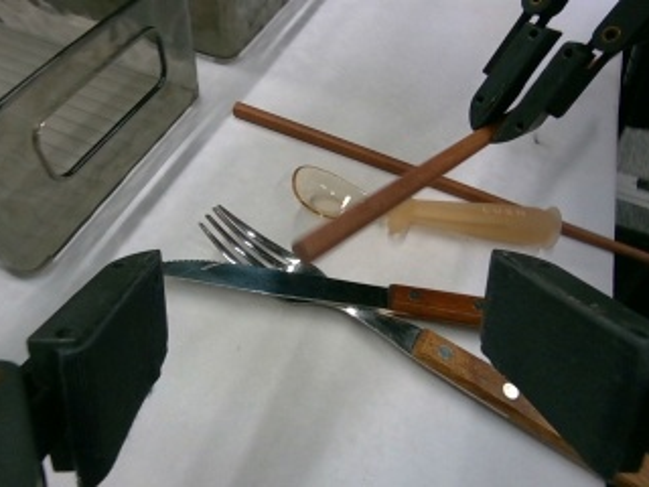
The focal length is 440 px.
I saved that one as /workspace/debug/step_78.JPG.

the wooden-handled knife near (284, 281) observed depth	7.4 in
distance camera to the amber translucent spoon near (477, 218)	8.4 in
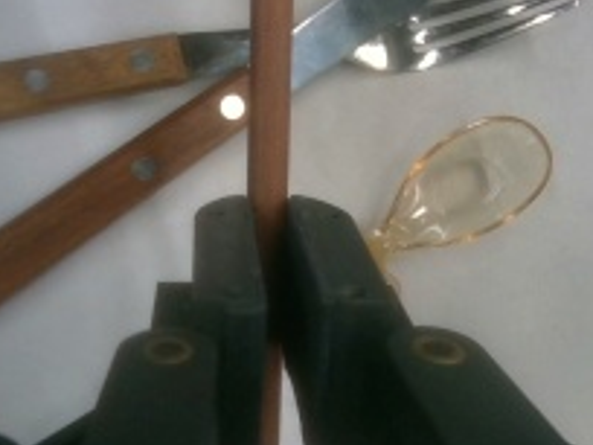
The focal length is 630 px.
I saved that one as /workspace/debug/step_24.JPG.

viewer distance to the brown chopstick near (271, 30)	3.5 in
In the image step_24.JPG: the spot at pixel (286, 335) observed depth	3.4 in
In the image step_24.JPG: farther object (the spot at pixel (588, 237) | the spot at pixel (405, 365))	The spot at pixel (588, 237)
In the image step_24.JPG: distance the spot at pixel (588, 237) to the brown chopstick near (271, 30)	5.4 in
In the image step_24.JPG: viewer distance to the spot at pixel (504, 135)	7.3 in
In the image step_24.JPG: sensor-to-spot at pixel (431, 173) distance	7.1 in
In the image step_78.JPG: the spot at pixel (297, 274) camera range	7.5 in
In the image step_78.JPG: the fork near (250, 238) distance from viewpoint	8.1 in
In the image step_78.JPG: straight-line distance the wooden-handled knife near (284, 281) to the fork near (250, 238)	1.2 in
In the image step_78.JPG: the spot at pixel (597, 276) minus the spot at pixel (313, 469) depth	2.5 in
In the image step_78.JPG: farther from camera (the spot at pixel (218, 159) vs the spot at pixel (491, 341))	The spot at pixel (218, 159)
